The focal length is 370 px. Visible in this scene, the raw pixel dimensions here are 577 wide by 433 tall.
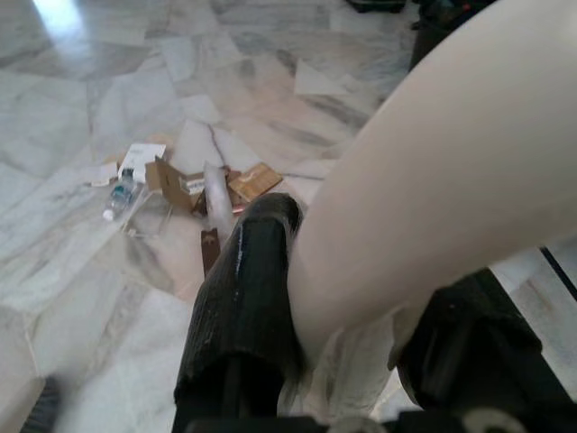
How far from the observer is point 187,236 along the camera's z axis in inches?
37.28

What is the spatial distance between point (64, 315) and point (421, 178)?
0.947 m

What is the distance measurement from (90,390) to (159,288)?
0.236 meters

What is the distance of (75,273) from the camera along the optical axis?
87.8cm

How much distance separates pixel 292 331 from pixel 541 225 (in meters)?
0.046

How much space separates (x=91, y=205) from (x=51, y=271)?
205 millimetres

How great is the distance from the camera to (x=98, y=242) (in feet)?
3.058

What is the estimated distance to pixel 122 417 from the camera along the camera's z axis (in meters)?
0.693

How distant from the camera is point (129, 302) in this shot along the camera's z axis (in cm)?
83.4

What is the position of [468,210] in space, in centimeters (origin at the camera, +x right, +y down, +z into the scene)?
(2.9, 0.0, 6.0)

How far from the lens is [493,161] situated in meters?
0.055

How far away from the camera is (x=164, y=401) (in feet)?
2.327

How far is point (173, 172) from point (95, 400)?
0.563 m

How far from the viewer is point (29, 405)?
0.631 m

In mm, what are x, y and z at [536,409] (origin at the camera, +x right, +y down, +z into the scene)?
(46, 37, 69)

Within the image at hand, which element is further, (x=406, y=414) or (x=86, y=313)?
(x=86, y=313)

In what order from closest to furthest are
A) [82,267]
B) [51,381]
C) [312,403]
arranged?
[312,403], [51,381], [82,267]

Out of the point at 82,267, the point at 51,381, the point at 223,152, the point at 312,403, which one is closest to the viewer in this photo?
the point at 312,403

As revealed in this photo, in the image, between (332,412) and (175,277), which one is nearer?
(332,412)

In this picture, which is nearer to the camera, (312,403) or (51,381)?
(312,403)

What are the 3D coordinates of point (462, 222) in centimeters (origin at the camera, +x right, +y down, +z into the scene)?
(2.9, 0.2, 6.1)

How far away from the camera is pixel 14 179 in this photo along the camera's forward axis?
1061mm
